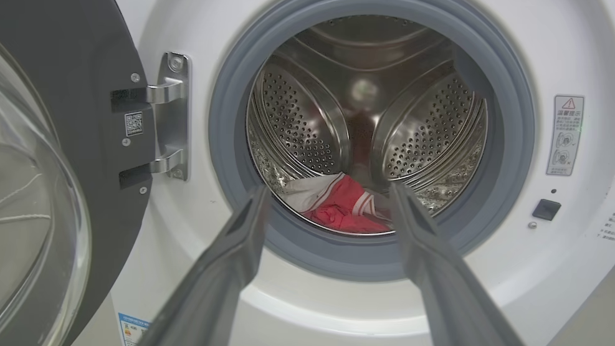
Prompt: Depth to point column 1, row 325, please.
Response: roughly 23.5 centimeters

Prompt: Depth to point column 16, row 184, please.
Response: roughly 22.0 centimeters

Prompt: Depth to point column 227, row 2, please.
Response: roughly 28.9 centimeters

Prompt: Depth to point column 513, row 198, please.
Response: roughly 31.1 centimeters

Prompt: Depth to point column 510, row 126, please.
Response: roughly 28.1 centimeters

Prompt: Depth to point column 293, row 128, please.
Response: roughly 74.6 centimeters

